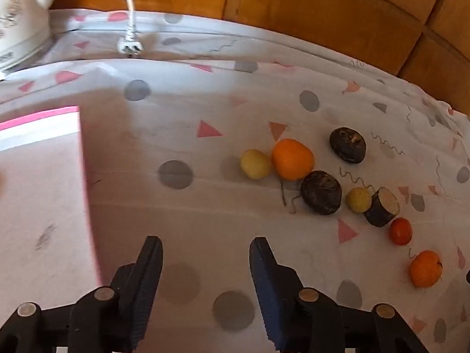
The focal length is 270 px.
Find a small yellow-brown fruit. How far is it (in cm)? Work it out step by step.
Location: (255, 164)
Edges: (240, 164), (271, 164)
Size in pixels = 271 - 240 = 31 px
Real size ≈ 2.7 cm
Depth = focal length × real size / size in pixels = 270 × 2.7 / 31 = 23.5 cm
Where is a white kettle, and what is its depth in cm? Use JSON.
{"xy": [2, 27], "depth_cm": 22.6}
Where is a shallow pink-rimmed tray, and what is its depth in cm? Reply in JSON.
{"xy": [11, 179], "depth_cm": 19.0}
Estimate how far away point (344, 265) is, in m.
0.198
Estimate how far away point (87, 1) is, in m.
0.345
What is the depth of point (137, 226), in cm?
18.9
